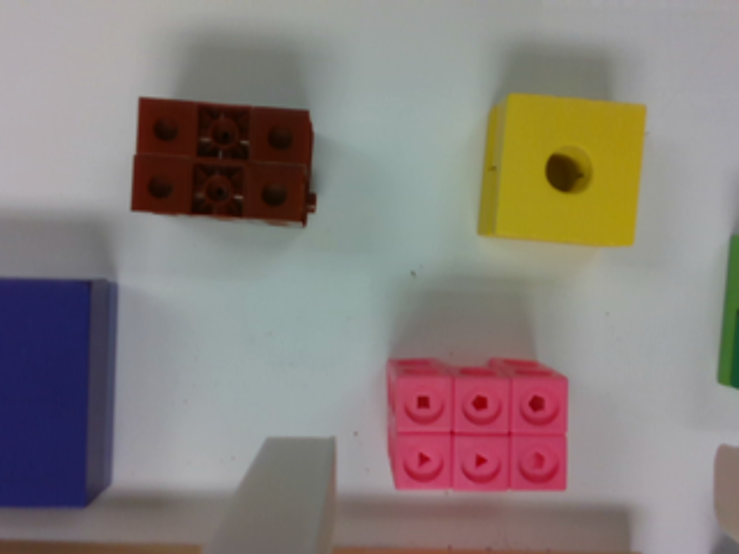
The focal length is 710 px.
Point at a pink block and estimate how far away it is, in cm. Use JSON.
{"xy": [536, 455], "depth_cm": 24.8}
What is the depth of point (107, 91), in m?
0.272
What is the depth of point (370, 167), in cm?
27.8
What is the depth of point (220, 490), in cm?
27.8
